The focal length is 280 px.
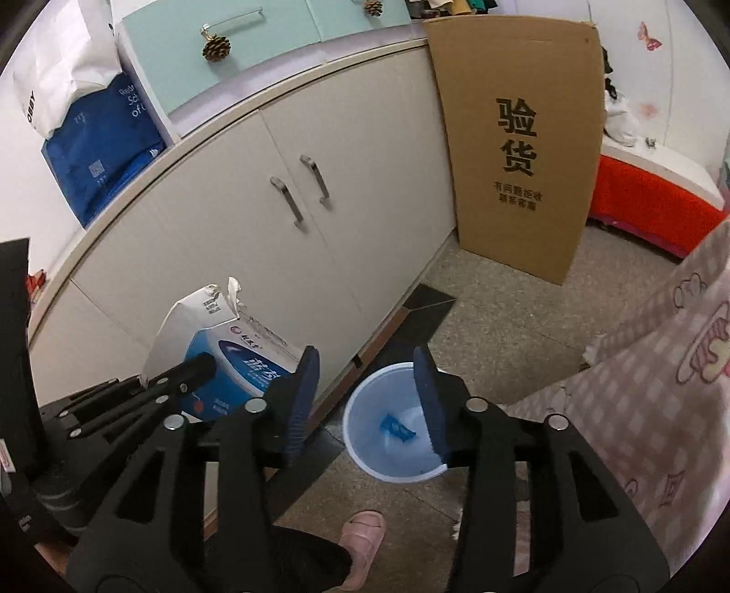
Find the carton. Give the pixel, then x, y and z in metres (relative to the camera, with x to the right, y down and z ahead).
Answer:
(219, 351), at (-0.096, 0.047, 0.163)

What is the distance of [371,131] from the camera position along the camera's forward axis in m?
0.547

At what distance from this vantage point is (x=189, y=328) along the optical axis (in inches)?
5.83

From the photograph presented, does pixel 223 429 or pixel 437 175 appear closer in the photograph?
pixel 223 429

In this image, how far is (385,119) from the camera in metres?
0.562

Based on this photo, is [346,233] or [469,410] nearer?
[469,410]

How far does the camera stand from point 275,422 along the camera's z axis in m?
0.072

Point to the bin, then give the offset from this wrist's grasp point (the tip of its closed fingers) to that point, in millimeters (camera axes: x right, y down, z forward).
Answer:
[354,438], offset (-27, 286, 382)

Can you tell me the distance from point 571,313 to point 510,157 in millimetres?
539

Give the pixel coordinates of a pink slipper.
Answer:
(363, 534)

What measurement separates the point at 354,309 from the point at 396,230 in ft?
0.794

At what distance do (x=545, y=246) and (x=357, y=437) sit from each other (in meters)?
0.779

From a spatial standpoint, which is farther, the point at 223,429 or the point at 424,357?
the point at 424,357

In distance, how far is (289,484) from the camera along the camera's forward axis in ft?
2.150

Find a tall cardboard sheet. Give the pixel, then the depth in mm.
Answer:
(520, 146), 599 mm

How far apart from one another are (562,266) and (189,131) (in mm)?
1068

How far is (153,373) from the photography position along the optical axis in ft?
0.411

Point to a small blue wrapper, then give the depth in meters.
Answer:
(396,428), 0.651 meters

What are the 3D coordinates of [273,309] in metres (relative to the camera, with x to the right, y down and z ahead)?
(-0.181, 0.055, 0.529)

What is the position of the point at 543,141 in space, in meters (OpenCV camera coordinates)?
(0.445, -0.352, 0.541)

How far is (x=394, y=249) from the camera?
0.776m

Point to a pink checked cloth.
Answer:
(648,374)

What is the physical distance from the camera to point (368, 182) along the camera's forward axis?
0.601 m
